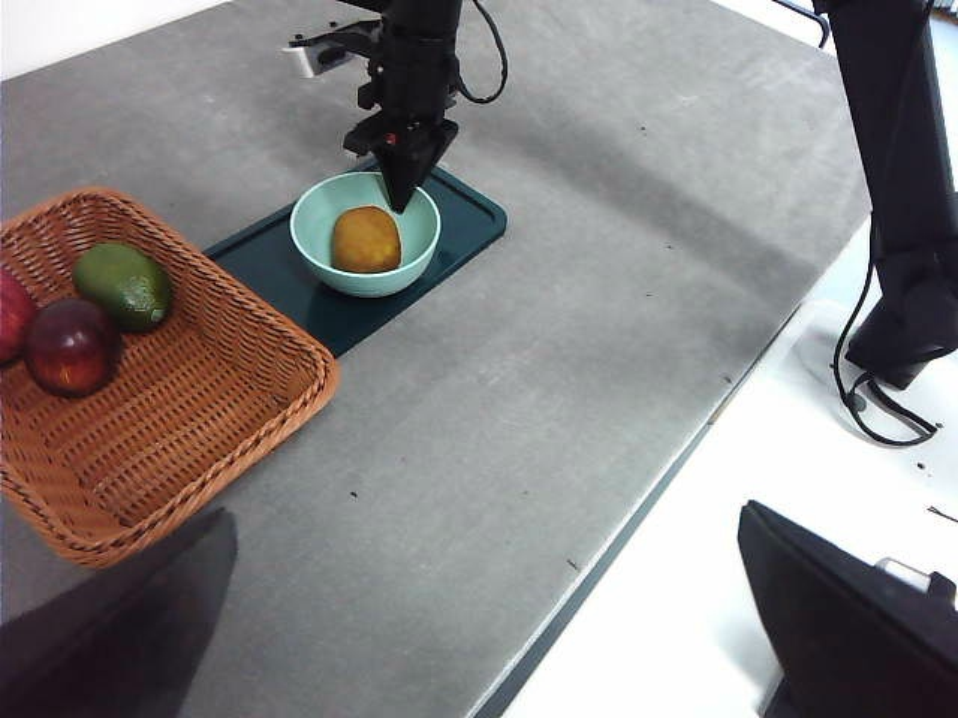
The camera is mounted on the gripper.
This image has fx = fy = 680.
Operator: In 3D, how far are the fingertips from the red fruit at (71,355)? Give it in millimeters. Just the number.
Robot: 436
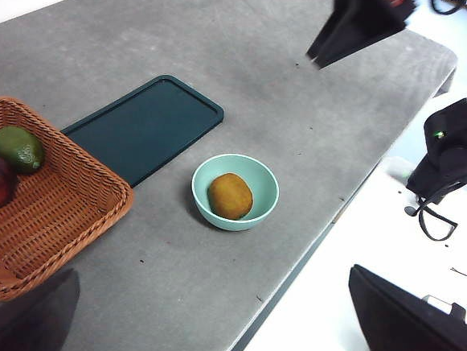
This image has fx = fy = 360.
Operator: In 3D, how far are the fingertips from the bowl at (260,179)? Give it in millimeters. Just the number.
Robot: 416
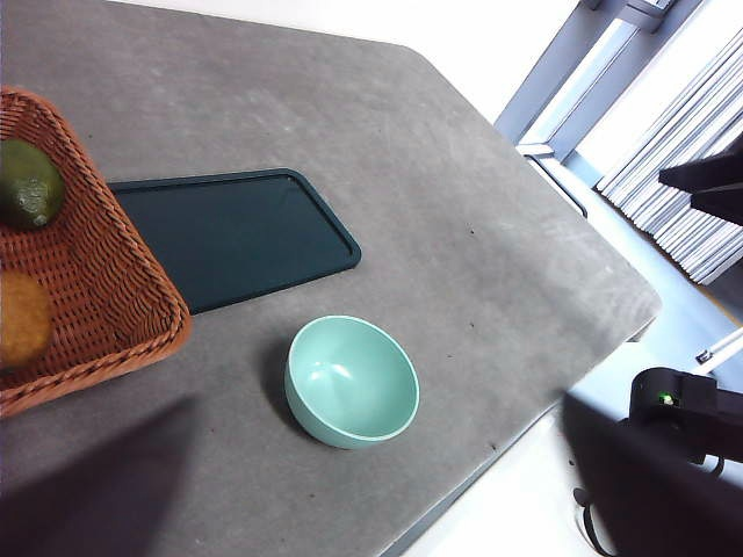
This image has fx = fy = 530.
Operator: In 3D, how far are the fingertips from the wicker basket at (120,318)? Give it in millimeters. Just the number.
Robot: 352
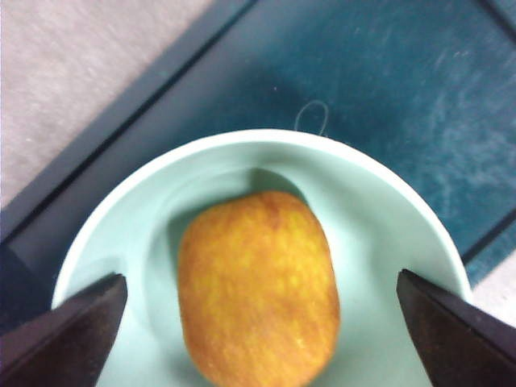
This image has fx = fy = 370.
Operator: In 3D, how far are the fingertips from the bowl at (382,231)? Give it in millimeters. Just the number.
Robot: 47
